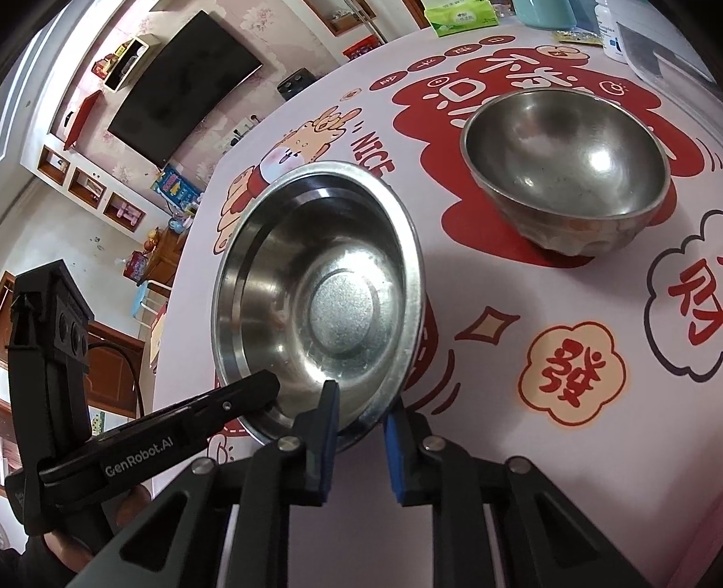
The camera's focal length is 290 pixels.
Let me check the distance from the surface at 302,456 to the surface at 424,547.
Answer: 9.5 centimeters
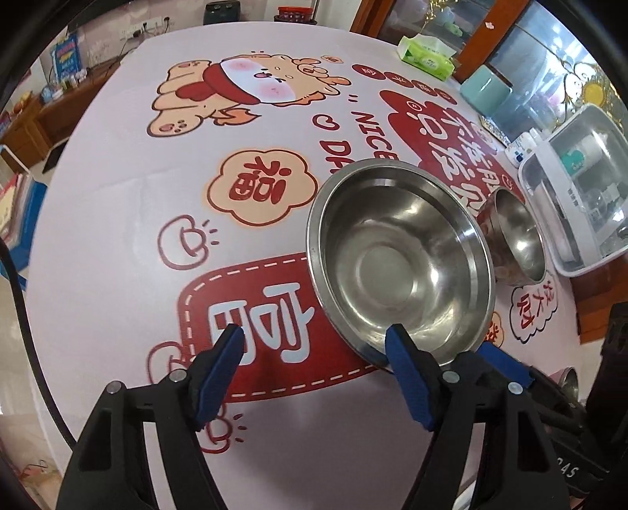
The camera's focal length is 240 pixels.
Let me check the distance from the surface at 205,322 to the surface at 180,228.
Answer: 7.4 centimeters
